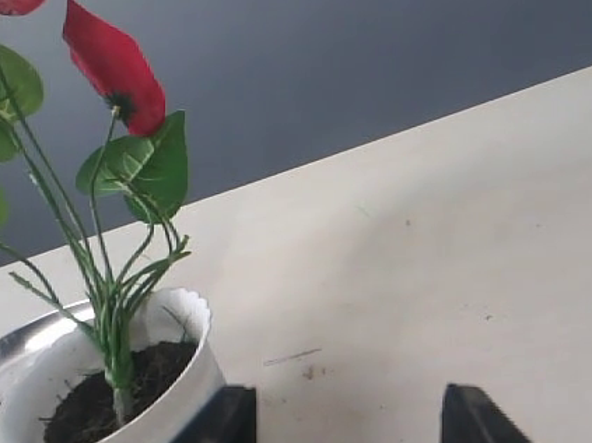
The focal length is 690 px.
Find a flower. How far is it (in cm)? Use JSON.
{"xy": [108, 56], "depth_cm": 48.7}
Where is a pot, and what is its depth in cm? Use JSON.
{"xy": [174, 315], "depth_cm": 40.2}
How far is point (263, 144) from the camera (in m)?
1.012
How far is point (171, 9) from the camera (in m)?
0.909
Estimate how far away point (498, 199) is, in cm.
51.0
